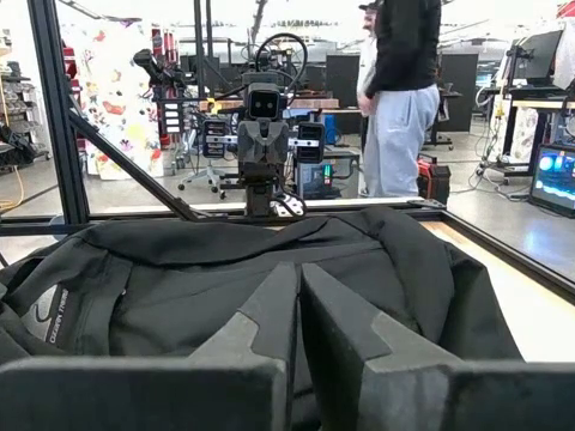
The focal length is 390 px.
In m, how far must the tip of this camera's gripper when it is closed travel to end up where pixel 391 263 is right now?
0.260

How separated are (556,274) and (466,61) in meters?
4.959

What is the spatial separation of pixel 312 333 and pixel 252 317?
2.2cm

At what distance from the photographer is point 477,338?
272mm

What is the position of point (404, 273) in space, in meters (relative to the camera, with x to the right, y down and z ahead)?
(0.097, 0.049, 0.332)

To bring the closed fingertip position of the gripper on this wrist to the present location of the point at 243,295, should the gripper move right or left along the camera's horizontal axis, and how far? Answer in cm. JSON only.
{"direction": "left", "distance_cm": 4.3}

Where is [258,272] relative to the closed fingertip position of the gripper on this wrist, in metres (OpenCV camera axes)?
(-0.033, 0.036, 0.264)

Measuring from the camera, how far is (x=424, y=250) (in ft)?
1.095

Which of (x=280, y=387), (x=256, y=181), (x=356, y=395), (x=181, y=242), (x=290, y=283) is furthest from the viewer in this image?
(x=256, y=181)

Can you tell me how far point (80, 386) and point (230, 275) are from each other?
346 millimetres

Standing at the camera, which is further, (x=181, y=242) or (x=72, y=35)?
(x=72, y=35)

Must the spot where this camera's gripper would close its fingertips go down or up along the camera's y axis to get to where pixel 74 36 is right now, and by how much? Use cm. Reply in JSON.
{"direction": "up", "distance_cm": 180.4}

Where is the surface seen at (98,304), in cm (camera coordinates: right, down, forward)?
(-16.9, 8.0, 33.7)

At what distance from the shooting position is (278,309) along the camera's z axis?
0.075 meters

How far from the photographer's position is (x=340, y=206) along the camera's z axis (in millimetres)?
810

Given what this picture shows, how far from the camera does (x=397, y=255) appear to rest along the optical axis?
0.350 metres

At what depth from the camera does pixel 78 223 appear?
2.300ft

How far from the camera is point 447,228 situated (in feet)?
2.433

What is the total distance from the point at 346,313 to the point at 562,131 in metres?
4.231

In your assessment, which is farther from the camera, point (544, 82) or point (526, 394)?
point (544, 82)

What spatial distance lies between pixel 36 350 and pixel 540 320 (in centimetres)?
48.0

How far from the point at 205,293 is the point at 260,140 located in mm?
295

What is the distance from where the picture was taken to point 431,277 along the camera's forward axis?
0.310 metres

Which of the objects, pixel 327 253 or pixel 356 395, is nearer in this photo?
pixel 356 395

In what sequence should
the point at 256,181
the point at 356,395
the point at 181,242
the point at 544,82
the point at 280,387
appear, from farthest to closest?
the point at 544,82 → the point at 256,181 → the point at 181,242 → the point at 356,395 → the point at 280,387

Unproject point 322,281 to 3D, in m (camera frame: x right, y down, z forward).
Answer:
(0.008, 0.015, 0.091)

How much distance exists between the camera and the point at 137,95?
385.6 centimetres
